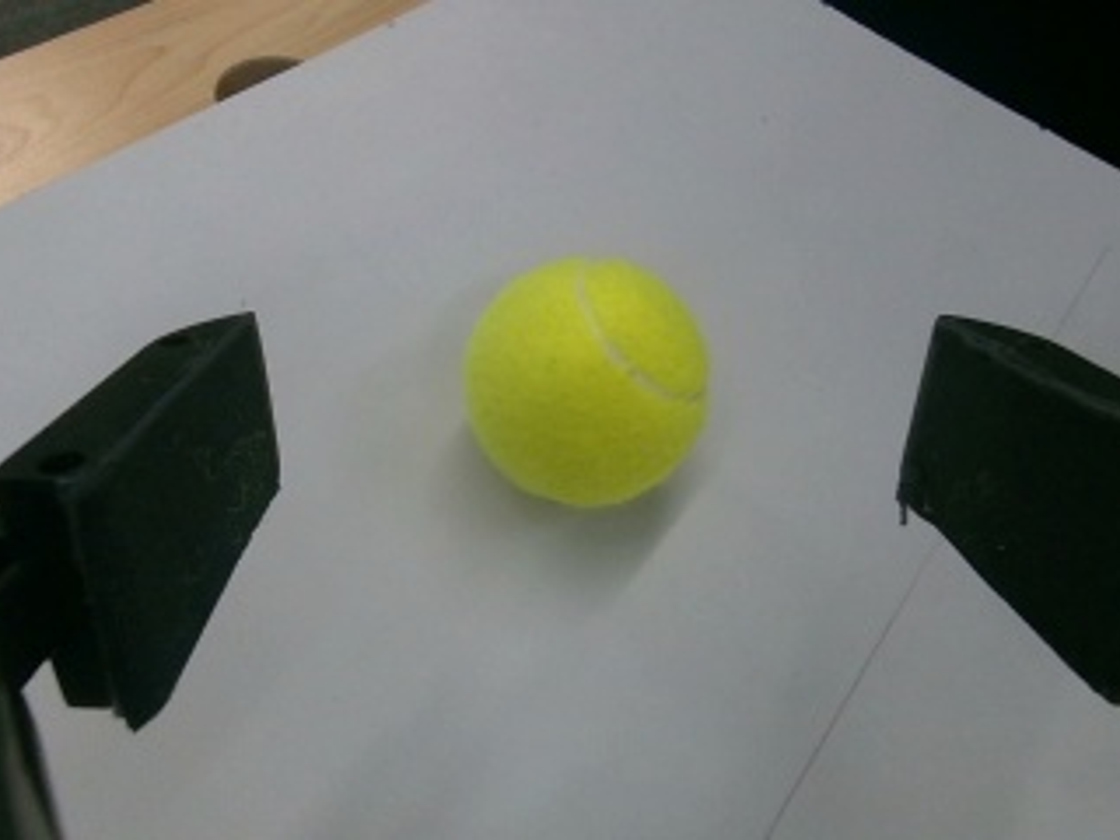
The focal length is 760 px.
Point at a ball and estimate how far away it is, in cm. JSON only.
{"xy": [589, 379], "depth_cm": 17.7}
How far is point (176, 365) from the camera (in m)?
0.082
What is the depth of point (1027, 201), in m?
0.340
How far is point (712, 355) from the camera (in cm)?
26.5
